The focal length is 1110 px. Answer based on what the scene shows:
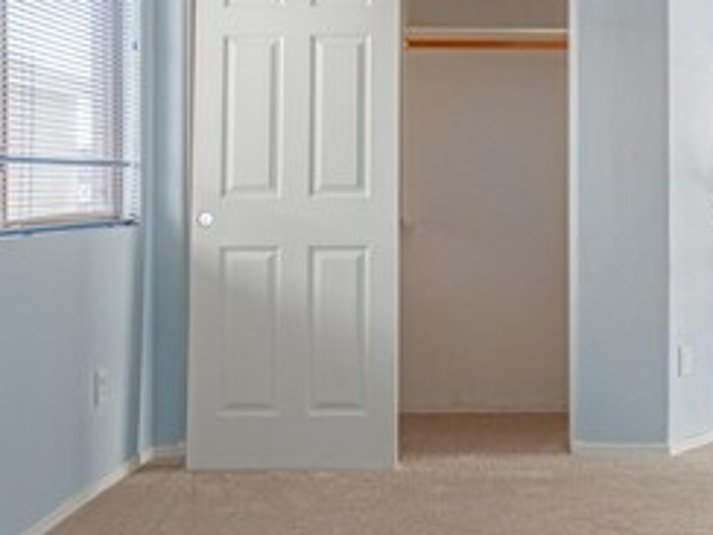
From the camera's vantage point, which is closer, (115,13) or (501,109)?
(115,13)

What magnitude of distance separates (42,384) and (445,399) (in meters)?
2.06

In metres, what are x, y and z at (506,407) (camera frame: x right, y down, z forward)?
(0.68, 0.62, 4.97)

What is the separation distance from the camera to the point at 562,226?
4900mm

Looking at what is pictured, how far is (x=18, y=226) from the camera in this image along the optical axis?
3323 millimetres

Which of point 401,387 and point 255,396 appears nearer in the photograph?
point 255,396

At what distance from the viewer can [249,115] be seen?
4147 millimetres

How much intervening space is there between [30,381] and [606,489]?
1805 mm

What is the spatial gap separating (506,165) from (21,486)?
2456 mm

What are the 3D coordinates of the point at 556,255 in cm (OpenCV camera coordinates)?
(90, -5, 489)

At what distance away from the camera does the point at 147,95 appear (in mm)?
4224

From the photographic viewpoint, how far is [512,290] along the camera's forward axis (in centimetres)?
493

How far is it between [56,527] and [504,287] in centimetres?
217

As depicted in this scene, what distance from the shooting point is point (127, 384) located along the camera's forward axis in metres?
4.15

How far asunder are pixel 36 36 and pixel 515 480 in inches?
82.2

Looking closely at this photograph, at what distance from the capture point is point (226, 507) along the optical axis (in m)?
3.69

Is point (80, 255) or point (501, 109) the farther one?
point (501, 109)

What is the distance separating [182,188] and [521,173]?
1.51 metres

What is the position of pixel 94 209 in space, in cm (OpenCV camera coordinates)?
(-85, -21, 390)

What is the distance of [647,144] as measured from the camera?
402 centimetres

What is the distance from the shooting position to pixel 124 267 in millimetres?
4055
